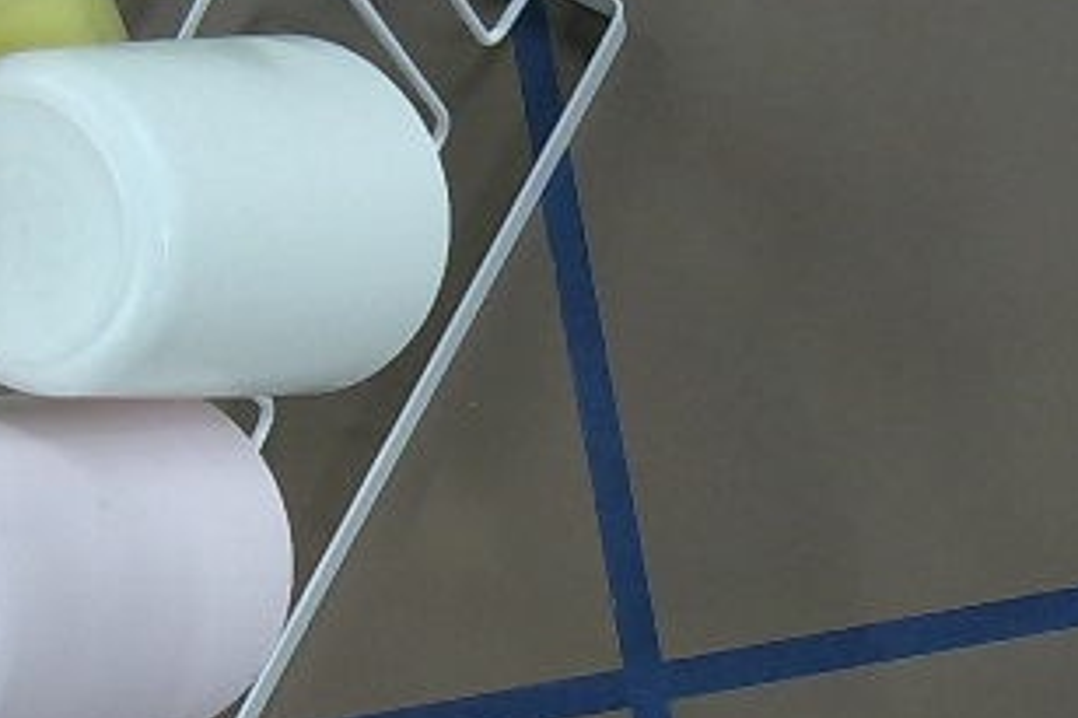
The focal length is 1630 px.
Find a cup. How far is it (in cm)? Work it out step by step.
Position in the image: (211, 215)
Edge pixels: (173, 43), (173, 394)
Size in the image = 394 - 43 = 351 px
Real size ≈ 6.2 cm
Distance = focal length · real size / size in the image = 1630 · 6.2 / 351 = 28.8 cm
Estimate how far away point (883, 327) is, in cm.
41.9
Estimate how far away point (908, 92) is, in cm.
42.7
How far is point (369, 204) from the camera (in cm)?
31.1
